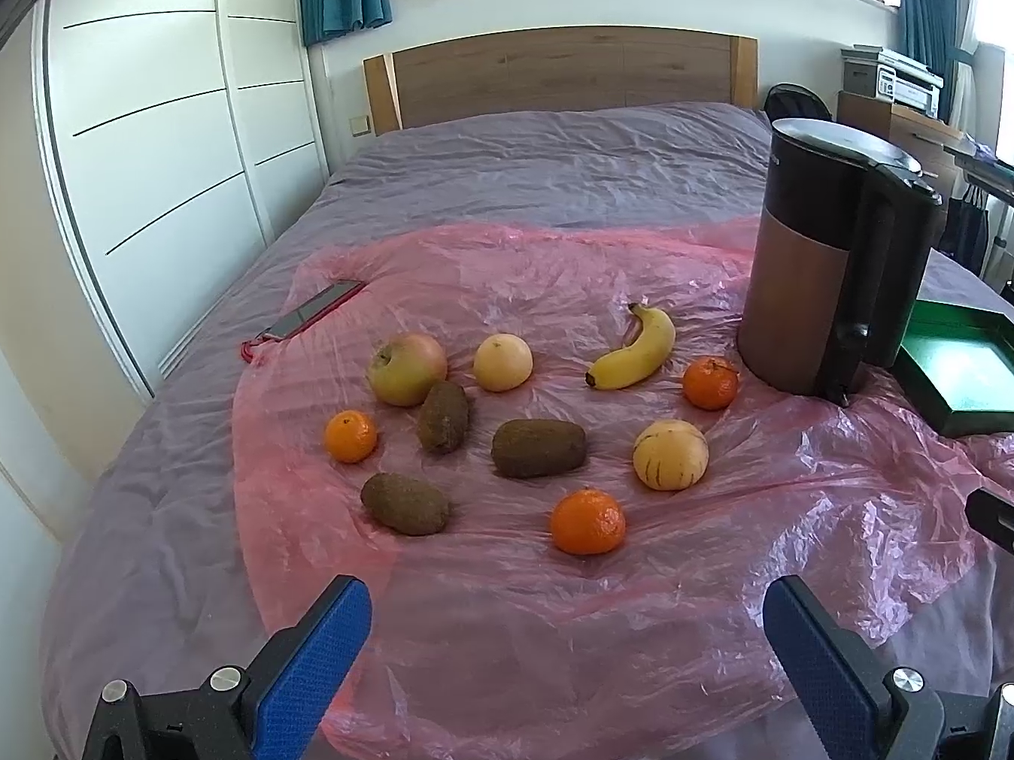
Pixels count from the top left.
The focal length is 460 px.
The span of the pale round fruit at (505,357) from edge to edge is 2.0 inches.
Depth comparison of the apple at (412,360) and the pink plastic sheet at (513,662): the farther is the apple.
